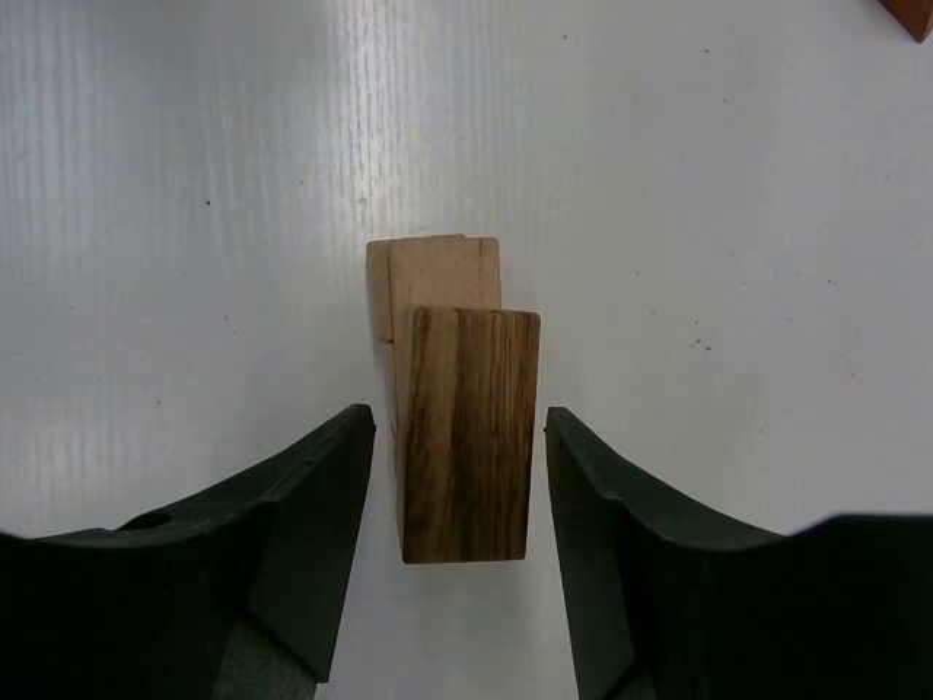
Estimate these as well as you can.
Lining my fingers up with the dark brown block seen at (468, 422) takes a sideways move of 3 mm right.
